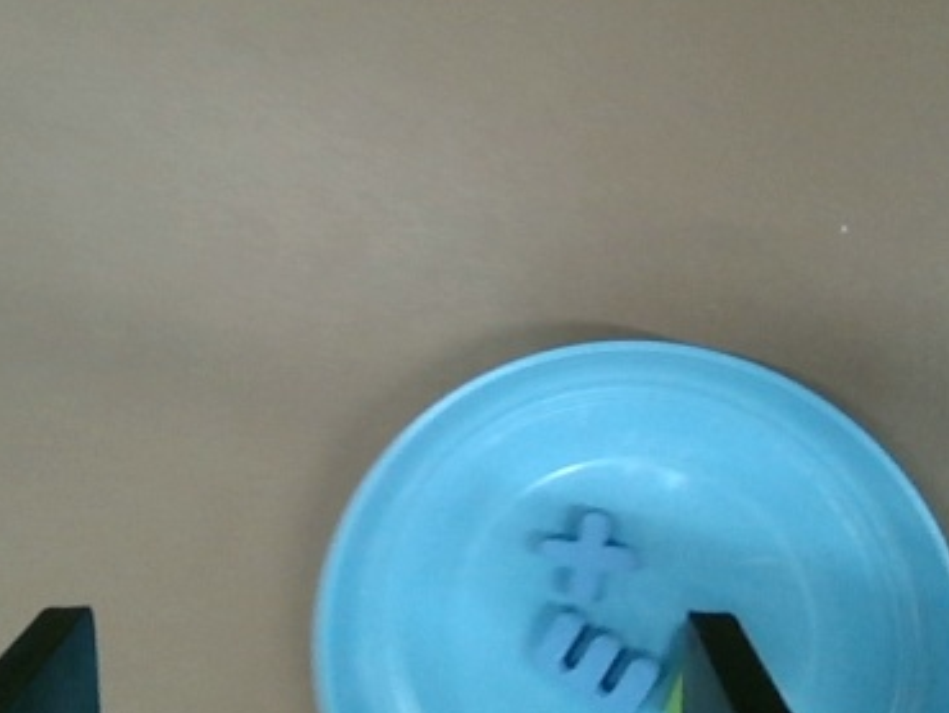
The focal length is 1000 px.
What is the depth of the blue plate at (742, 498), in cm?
30.5
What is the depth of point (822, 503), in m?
0.307
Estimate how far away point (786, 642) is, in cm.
31.4
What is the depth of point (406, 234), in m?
0.338
